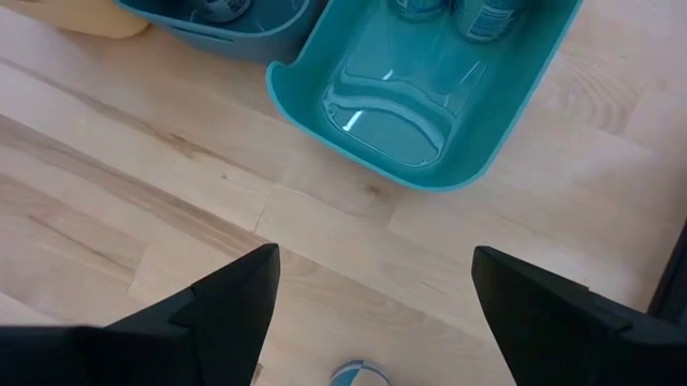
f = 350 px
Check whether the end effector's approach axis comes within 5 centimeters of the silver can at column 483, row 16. No.
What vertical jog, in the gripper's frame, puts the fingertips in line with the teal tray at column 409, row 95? Up: 3.2 centimeters.
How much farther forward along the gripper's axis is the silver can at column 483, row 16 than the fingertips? ~17.8 centimeters.
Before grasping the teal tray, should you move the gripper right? Yes.
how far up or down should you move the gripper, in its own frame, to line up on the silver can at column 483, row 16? Up: 8.8 centimeters.
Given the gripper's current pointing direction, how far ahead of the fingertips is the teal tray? ~19.5 centimeters.
